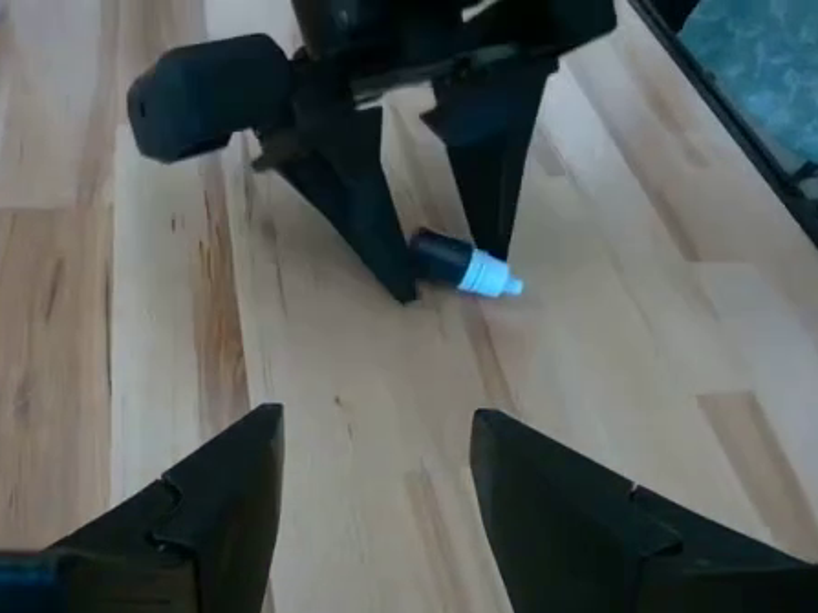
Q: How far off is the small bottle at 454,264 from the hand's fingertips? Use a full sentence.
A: The distance separating the small bottle at 454,264 from the fingertips is 5.9 inches.
